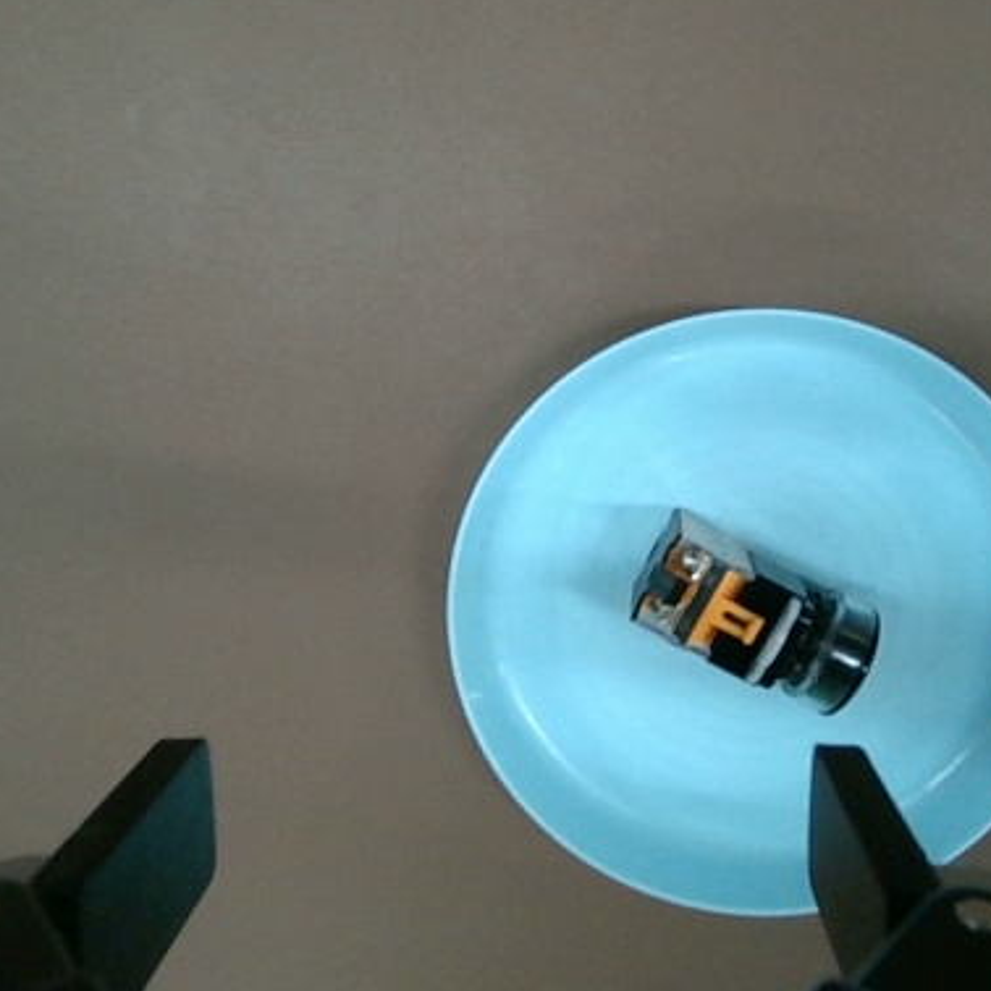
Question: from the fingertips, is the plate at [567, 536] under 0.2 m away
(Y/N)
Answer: Y

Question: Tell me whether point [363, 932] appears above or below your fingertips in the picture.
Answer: below

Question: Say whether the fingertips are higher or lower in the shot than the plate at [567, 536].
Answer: lower

